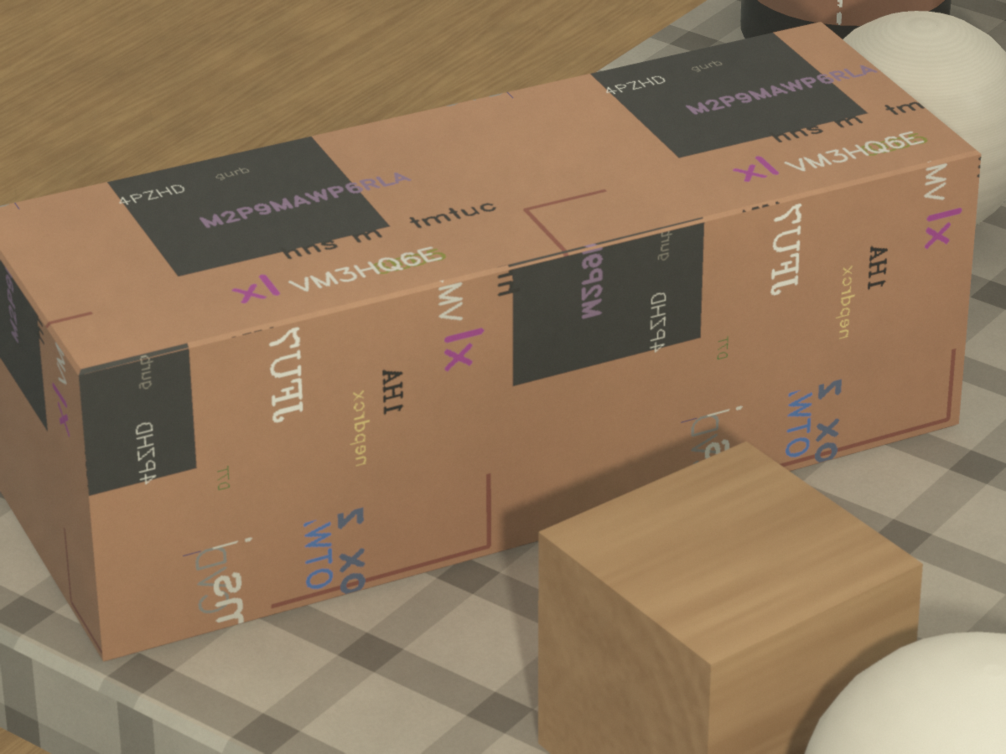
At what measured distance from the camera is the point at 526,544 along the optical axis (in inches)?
28.86

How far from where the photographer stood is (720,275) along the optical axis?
71.8cm

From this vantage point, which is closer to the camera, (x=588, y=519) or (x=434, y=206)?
(x=588, y=519)

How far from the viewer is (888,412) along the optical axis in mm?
759

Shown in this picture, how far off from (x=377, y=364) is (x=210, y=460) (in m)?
0.039

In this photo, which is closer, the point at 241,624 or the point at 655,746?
the point at 655,746

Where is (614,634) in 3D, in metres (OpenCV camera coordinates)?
(0.021, 0.049, 0.637)

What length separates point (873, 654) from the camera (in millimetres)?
642

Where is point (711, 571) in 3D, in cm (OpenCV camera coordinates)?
(3.9, 3.7, 63.7)

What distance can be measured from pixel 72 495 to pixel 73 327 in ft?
0.122

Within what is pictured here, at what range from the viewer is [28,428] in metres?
0.709

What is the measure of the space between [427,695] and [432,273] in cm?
8.6

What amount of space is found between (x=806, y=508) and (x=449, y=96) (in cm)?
209.1

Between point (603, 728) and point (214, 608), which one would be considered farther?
point (214, 608)

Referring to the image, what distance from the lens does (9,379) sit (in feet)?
2.346

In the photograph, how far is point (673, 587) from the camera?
63.2 centimetres

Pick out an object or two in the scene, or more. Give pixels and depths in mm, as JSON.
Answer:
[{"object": "cube", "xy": [713, 613], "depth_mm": 625}]

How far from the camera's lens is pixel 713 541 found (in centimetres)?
64.5
